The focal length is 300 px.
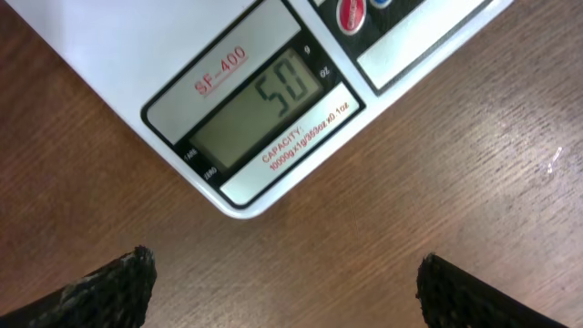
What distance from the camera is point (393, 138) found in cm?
13.6

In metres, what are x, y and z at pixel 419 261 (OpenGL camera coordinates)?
(0.065, -0.049, -0.150)

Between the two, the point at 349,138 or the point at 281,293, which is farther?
the point at 281,293

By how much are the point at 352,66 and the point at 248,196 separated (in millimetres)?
66

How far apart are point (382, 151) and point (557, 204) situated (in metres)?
0.095

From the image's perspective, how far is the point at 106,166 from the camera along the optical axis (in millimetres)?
133

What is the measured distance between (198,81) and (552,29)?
15.3 cm

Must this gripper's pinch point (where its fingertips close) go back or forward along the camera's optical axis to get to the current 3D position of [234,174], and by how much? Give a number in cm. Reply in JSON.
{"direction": "forward", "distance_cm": 2.3}

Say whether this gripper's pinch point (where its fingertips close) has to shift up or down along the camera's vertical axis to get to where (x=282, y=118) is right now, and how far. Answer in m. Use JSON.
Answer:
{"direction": "up", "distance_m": 0.051}

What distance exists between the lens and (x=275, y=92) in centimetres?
11.2

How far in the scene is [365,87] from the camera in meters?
0.116

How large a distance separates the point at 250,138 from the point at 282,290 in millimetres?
82

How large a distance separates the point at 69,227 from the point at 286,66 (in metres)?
0.126

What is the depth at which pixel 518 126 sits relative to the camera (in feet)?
0.450

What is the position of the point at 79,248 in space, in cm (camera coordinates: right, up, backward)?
(-10.2, -4.0, -14.0)

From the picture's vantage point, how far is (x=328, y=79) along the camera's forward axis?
0.113 m

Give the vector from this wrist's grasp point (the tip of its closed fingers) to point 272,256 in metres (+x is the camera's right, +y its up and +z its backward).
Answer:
(-0.009, -0.011, -0.050)

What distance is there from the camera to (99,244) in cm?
14.1

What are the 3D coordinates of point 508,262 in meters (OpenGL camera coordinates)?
(0.112, -0.051, -0.152)

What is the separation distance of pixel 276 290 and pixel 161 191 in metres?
0.074

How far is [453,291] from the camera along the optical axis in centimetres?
7.6

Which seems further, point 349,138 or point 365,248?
point 365,248

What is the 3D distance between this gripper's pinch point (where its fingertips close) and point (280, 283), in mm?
60

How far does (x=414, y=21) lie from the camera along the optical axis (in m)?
0.110
